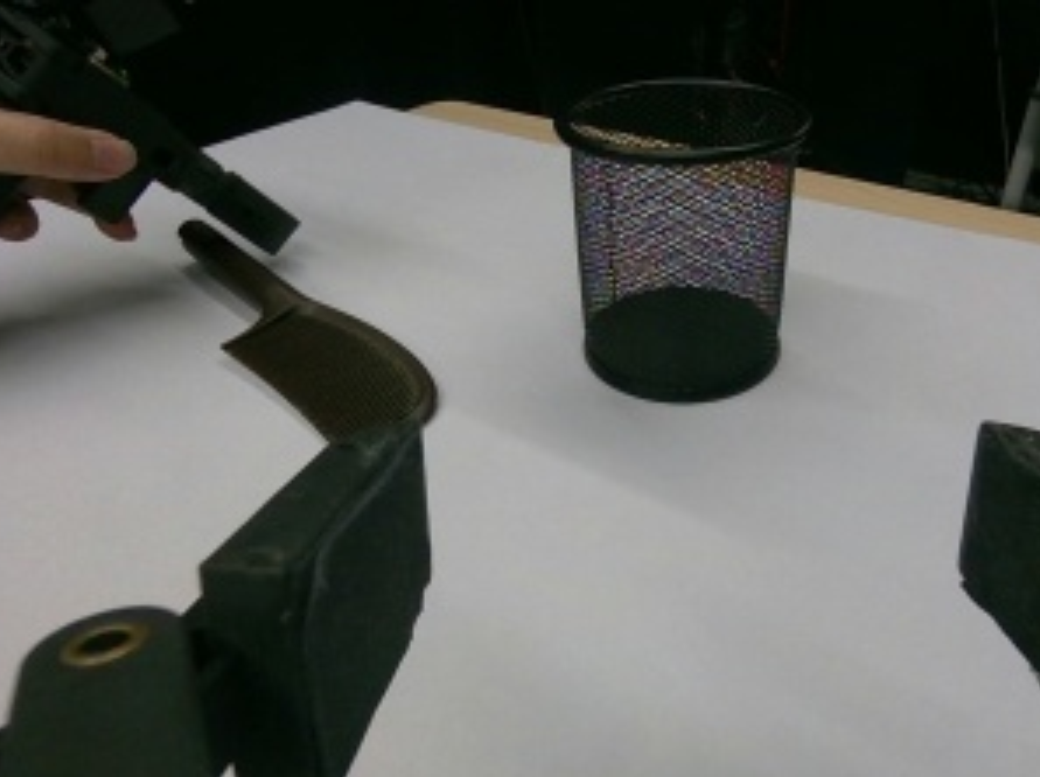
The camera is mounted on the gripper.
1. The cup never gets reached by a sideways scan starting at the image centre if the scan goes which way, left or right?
left
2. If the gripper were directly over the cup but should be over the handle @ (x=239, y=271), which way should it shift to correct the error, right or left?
left
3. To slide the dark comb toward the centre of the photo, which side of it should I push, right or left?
left
